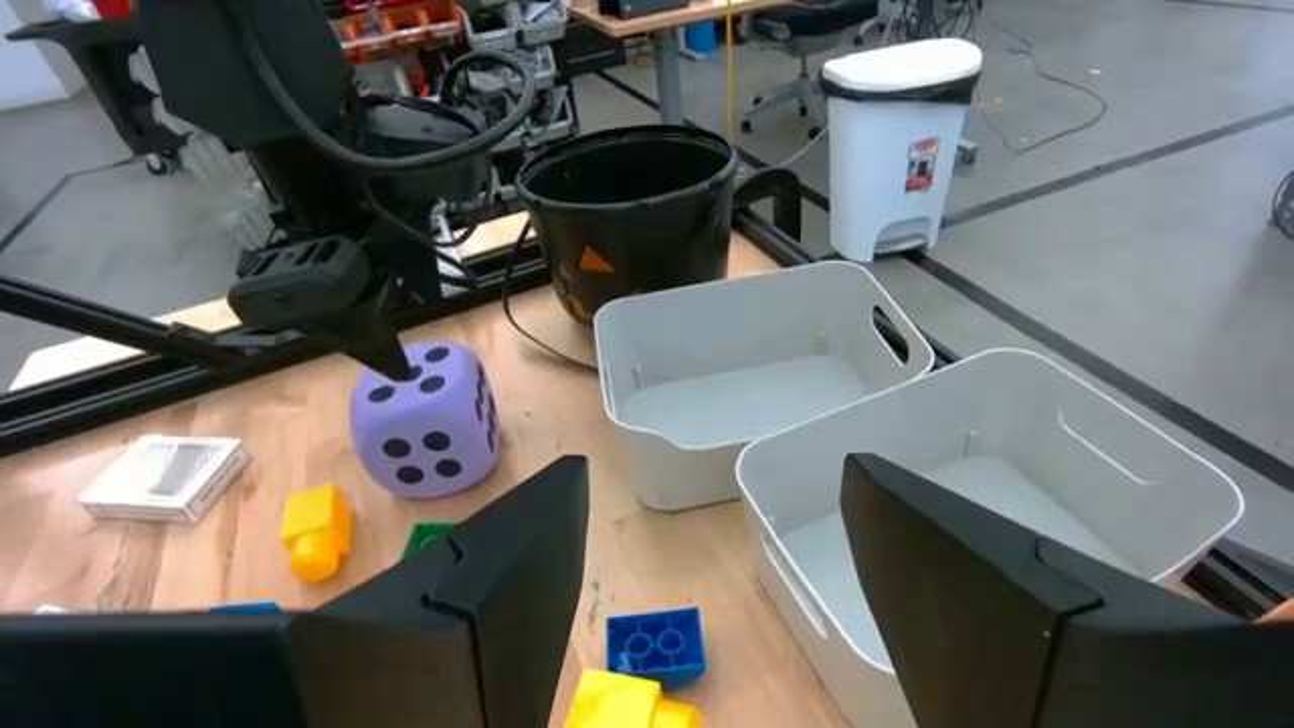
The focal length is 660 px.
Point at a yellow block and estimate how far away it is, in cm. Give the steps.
Position in the image: (312, 532)
Edge pixels: (316, 488), (316, 579)
Span in the image = 579 - 488 = 91 px
True span ≈ 5.8 cm
Distance from the camera = focal length · true span / span in the image = 660 · 5.8 / 91 = 42.1 cm
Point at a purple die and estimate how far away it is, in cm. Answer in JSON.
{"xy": [425, 417], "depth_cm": 40.2}
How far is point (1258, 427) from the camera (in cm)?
147.3
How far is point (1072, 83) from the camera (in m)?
3.299
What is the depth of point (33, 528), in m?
0.469
